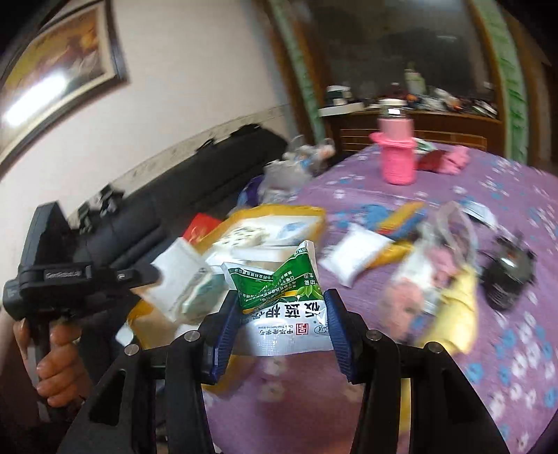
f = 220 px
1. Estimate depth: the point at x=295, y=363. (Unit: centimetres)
Its depth is about 20.0 cm.
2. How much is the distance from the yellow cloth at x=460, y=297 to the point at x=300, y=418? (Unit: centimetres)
The distance is about 18.6 cm.
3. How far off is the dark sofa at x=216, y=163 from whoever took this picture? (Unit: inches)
It's 51.6 in away.
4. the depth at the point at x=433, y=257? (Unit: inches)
Approximately 7.5 in.
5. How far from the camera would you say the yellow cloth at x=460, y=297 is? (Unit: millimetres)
Depth: 147 mm.
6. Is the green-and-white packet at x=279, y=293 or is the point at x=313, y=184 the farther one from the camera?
It's the point at x=313, y=184.
